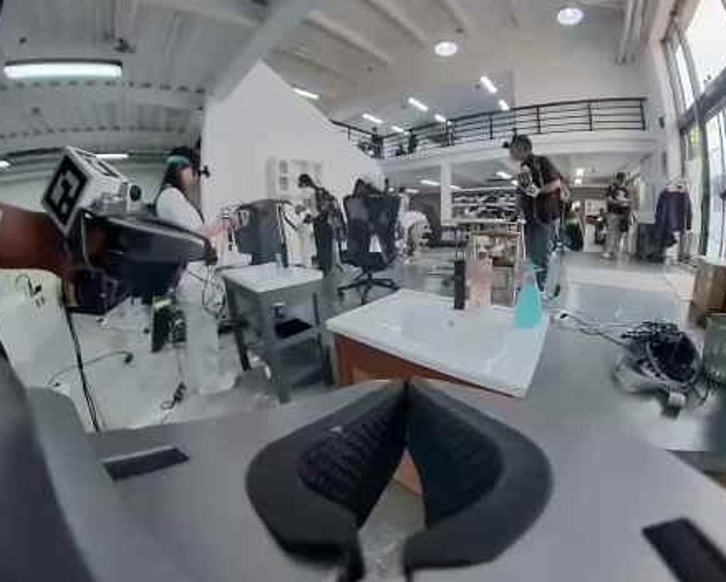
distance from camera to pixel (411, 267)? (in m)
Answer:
4.071
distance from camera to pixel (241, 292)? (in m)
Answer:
1.564
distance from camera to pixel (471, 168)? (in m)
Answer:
6.175
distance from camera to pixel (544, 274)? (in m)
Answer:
2.137
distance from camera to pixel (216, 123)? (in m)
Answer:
2.849
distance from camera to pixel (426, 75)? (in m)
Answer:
5.589
